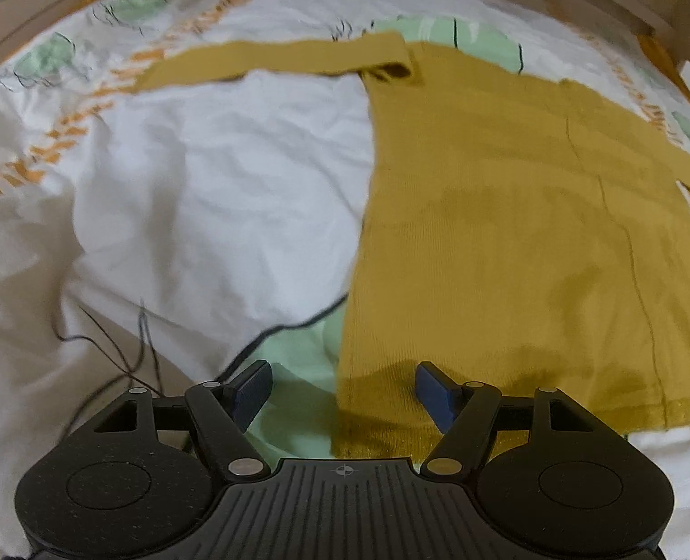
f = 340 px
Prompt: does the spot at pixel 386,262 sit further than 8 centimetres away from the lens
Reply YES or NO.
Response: YES

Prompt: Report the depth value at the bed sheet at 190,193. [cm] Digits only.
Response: 21.2

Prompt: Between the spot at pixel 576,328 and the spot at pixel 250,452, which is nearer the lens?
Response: spot at pixel 250,452

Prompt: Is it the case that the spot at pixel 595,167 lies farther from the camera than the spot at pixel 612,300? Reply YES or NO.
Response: YES

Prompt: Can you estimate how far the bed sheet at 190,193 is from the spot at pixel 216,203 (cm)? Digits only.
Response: 2.5

